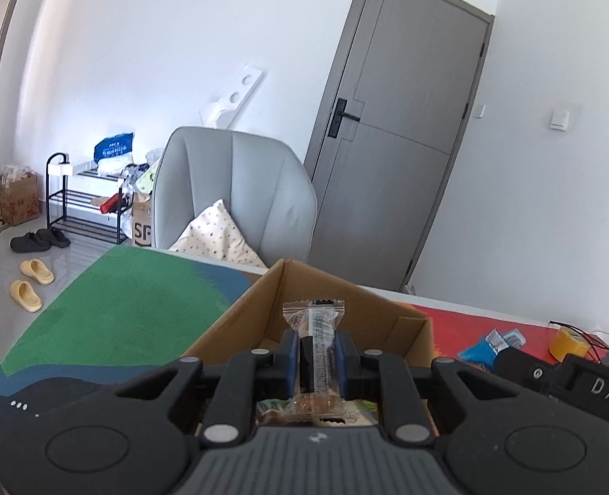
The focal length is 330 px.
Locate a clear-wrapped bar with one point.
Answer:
[315, 352]

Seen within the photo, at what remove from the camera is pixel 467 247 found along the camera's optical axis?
57.59 inches

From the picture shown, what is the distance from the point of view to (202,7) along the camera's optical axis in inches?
54.33

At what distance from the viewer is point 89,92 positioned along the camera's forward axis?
151.5 cm

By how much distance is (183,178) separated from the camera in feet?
2.341

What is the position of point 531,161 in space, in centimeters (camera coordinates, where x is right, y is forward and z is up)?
(92.5, 107.6, 36.5)

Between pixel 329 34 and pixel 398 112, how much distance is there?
0.569 m

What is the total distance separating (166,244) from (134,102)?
1394mm

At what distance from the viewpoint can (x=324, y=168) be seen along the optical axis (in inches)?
69.36

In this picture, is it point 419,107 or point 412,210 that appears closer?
point 419,107

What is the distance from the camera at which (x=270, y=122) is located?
165.7 cm

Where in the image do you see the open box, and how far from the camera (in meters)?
(379, 317), 0.285 meters

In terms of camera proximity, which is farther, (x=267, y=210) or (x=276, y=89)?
(x=276, y=89)

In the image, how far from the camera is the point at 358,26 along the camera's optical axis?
145.2 cm

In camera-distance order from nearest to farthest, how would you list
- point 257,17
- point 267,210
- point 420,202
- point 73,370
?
point 73,370 < point 267,210 < point 257,17 < point 420,202

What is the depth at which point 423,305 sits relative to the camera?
1.683 feet

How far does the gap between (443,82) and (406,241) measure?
39.06 inches

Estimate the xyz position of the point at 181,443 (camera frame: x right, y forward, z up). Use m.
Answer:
(-0.025, 0.053, -0.038)

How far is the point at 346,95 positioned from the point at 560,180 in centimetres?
114.6
